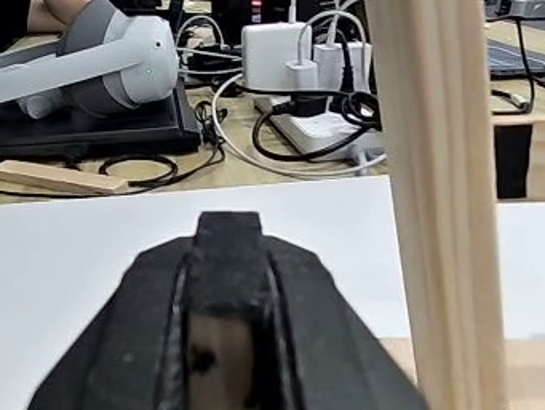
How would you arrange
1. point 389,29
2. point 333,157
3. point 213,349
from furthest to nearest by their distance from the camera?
point 333,157, point 389,29, point 213,349

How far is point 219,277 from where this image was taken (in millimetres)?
74

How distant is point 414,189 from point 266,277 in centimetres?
7.3

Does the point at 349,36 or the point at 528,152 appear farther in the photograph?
the point at 349,36

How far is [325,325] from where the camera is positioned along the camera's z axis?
0.07 meters

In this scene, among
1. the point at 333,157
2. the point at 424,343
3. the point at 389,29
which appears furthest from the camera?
the point at 333,157

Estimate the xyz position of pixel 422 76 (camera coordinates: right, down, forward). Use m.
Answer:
(0.036, -0.031, 0.123)

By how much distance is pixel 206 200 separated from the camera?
1.264 feet

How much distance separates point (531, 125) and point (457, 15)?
0.04 metres

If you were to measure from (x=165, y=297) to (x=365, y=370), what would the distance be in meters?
0.03

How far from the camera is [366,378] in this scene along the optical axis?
6.2 cm

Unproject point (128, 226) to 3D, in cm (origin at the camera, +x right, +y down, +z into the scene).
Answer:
(-10.5, 1.6, 34.4)

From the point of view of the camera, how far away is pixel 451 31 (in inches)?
4.69

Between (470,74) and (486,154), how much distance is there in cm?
2.1

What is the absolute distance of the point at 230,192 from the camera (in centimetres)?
39.9

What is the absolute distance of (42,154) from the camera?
45.8cm

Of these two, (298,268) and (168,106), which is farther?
(168,106)

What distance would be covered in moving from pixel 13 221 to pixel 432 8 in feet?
1.06

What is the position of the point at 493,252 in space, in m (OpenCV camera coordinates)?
(0.059, 0.013, 0.137)

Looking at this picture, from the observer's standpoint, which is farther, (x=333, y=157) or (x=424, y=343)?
(x=333, y=157)

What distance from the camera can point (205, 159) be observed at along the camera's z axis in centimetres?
48.5

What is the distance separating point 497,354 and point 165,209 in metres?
0.27

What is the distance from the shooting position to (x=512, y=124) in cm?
13.9
